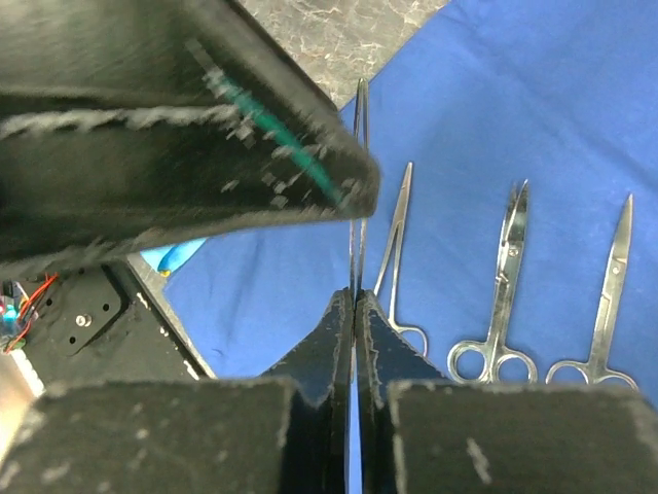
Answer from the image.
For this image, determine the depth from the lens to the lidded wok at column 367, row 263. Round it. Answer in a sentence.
I don't see any lidded wok in this image.
